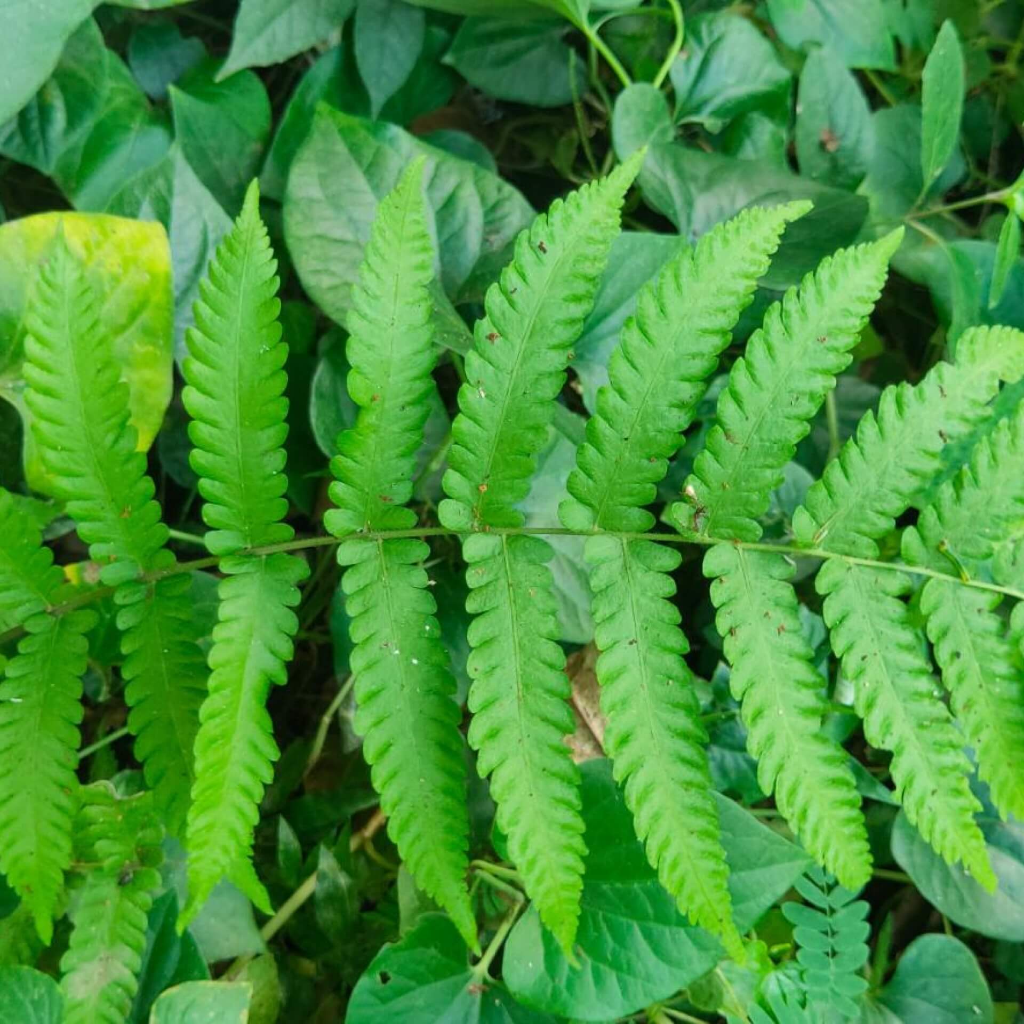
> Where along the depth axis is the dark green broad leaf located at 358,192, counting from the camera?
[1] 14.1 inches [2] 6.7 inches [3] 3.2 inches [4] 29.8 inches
[1]
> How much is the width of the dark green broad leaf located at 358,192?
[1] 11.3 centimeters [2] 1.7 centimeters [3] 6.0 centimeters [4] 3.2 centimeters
[3]
